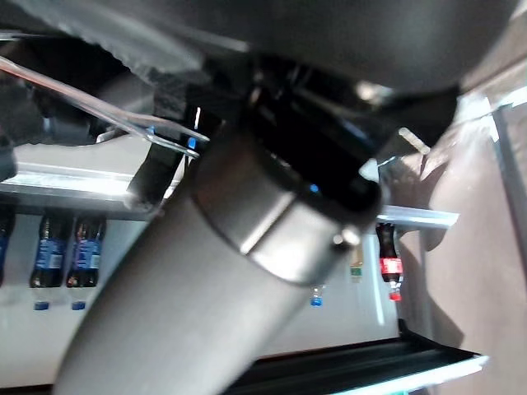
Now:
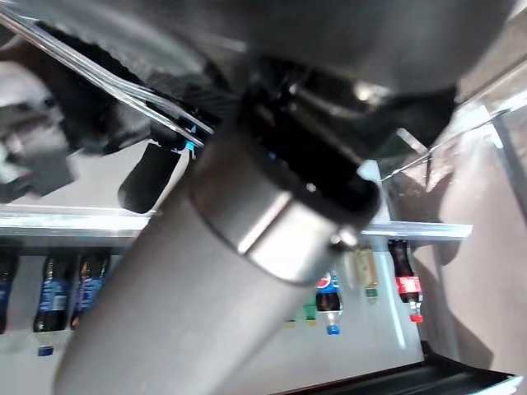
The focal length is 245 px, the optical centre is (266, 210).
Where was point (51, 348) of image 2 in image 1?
[47, 303]
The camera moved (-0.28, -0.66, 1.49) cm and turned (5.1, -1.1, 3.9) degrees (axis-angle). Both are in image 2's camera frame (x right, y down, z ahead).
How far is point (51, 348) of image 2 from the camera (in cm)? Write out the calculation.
Same point in image 1: (47, 303)
Lens distortion: too large to triangulate
Depth by eye ≈ 55.1 cm
